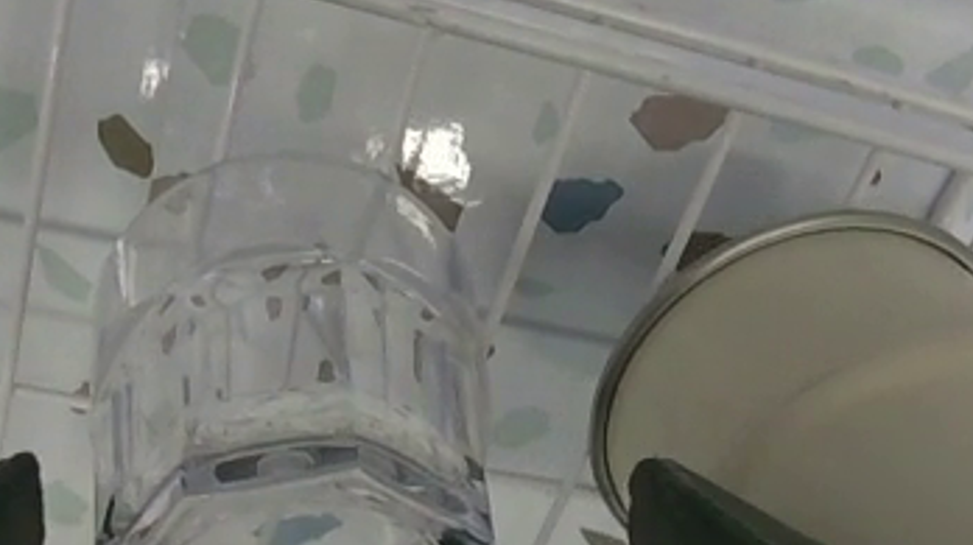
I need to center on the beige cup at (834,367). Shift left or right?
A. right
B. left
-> A
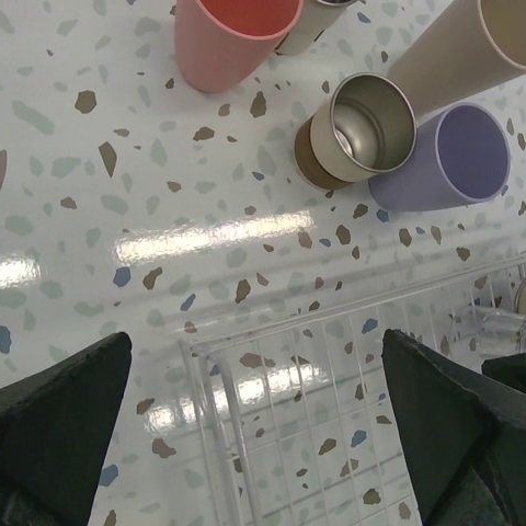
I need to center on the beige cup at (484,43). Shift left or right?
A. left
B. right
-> B
